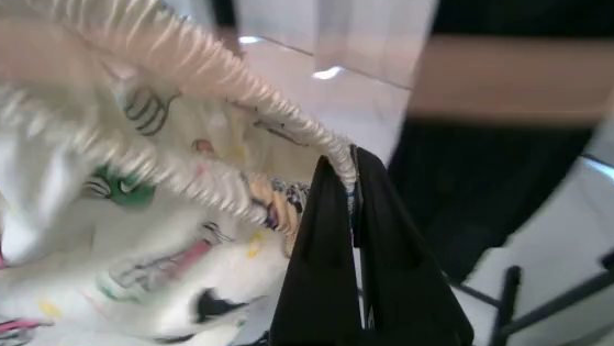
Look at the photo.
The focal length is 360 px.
The point at [589, 167] appears at a camera distance of 1186 millimetres.
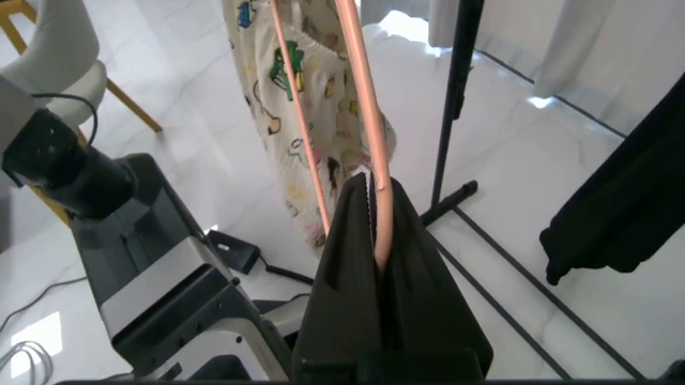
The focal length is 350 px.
The point at [35, 46] appears at a camera distance of 1005 millimetres.
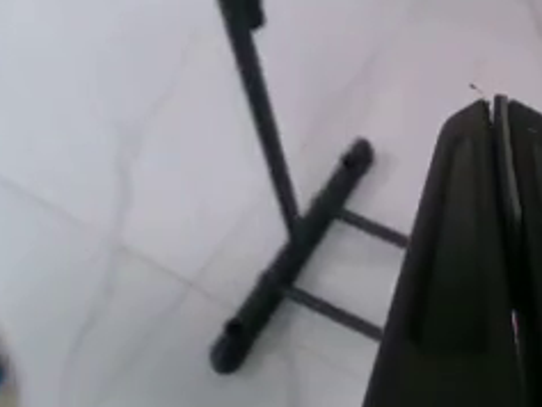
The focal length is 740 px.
The point at [147, 158] appears at a camera distance of 1254 millimetres.
